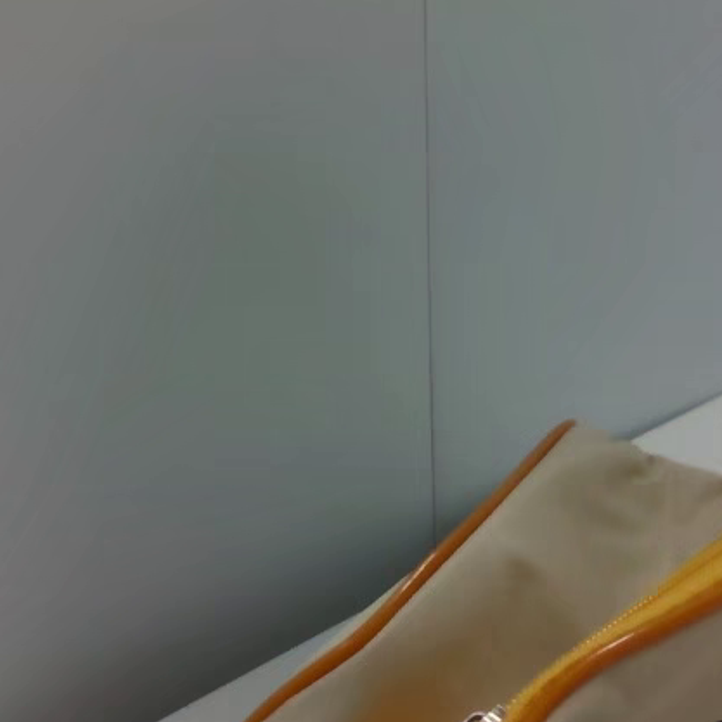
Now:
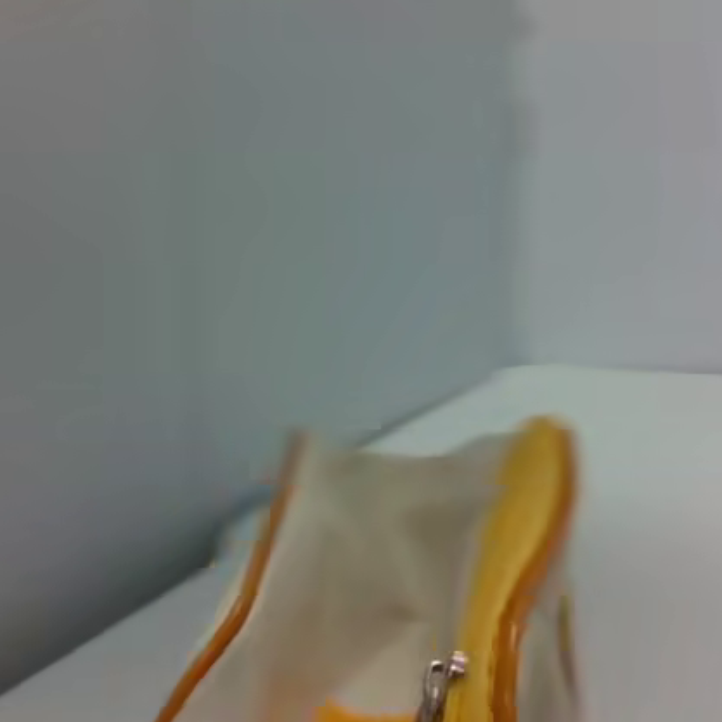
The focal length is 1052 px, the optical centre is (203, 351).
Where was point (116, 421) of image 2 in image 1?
[350, 409]
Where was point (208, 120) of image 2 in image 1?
[466, 98]
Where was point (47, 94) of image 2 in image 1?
[308, 69]
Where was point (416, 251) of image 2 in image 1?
[673, 245]
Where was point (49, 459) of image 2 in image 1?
[282, 444]
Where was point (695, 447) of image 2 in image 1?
out of view
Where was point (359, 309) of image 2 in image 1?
[606, 305]
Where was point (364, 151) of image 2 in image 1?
[626, 135]
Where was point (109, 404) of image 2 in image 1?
[344, 391]
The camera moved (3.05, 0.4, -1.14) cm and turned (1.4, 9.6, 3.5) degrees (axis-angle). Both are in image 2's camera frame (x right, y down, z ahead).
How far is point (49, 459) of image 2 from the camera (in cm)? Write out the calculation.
Same point in image 1: (282, 444)
Lens distortion: small
Without the rotation = (282, 444) rotated by (-1.4, -9.6, -3.5) degrees = (112, 471)
Disparity in x = 112 − 49 = 63 px
Pixels from centre = 112 − 203 = -91 px
Depth = (focal length × move right − pixels from centre × move ahead) / disparity = (1052 × 3.05 − (-91) × (-1.14)) / 63 = (3208.6 − 103.74) / 63 = 3104.86 / 63 = 49.3 cm
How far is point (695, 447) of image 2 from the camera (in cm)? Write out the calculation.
Same point in image 1: out of view, so can't triangulate
Depth by eye ≈ 66.1 cm
